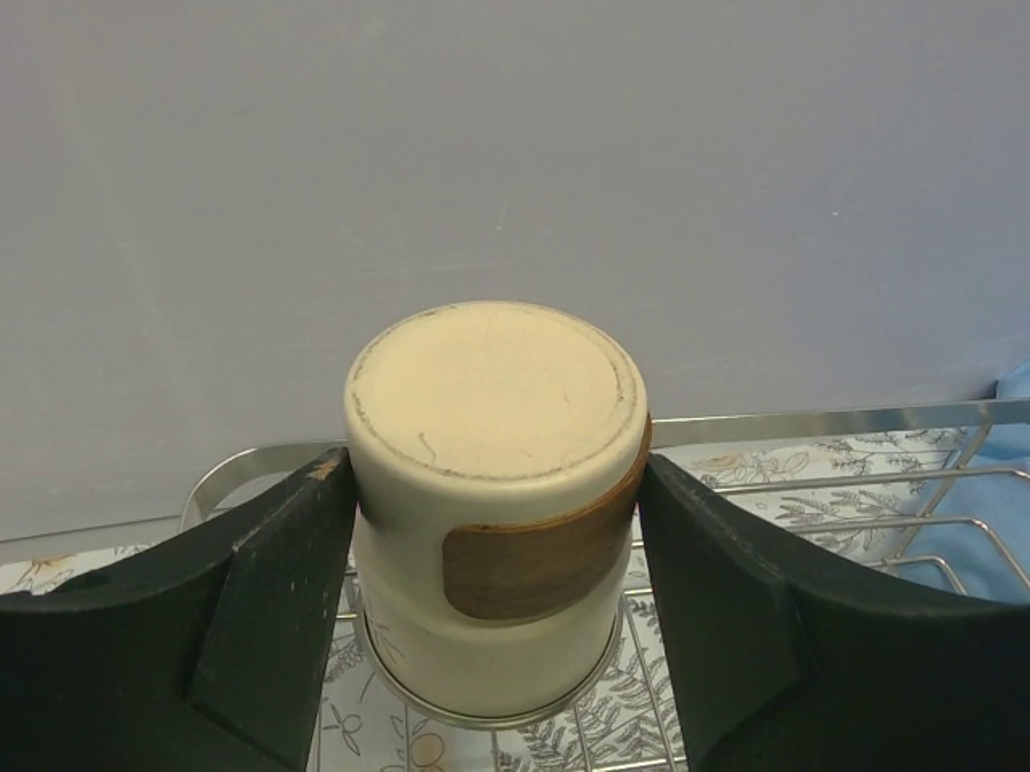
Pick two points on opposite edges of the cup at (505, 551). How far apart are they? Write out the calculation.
Actual size: about 9.8 cm
Edges: (490, 301), (516, 716)
Size in pixels = sqrt((516 - 490)^2 + (716 - 301)^2) = 416 px
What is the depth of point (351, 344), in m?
0.262
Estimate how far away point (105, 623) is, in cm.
5.4
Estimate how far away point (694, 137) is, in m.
0.233
